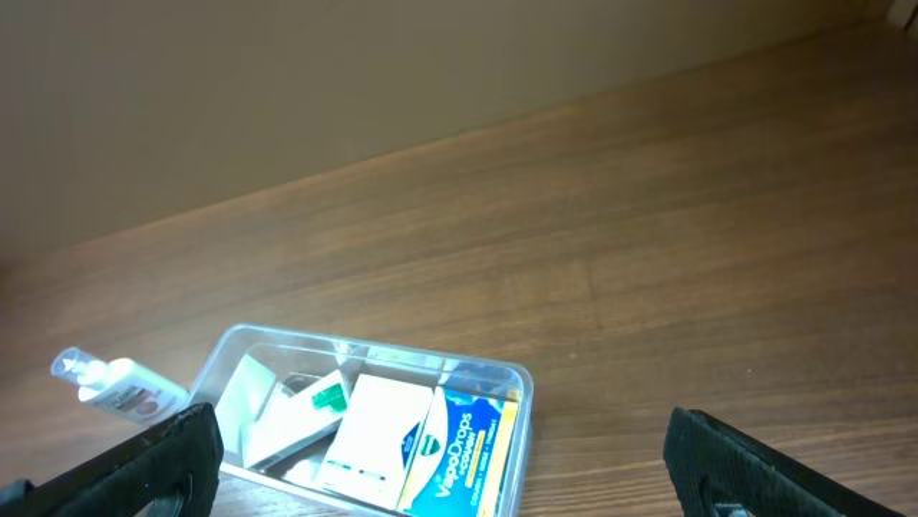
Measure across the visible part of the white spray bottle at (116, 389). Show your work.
True size: about 6.3 cm
Opposite edges: (108, 412), (128, 359)
Size in the image = sqrt((128 - 108)^2 + (412 - 359)^2) = 57 px
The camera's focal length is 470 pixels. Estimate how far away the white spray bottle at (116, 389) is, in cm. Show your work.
Depth = focal length * true size / size in the image = 470 * 6.3 / 57 = 51.9 cm
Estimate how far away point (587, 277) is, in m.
0.514
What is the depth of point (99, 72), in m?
0.606
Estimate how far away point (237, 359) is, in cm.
47.5
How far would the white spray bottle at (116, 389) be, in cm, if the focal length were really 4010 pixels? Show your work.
Depth = focal length * true size / size in the image = 4010 * 6.3 / 57 = 443.2 cm
